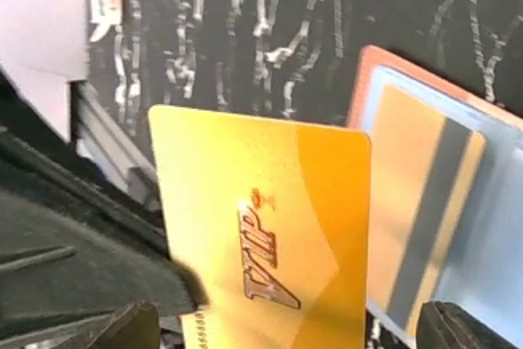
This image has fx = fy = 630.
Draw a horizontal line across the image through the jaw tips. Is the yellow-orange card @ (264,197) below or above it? above
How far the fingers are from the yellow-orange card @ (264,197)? roughly 2.7 centimetres
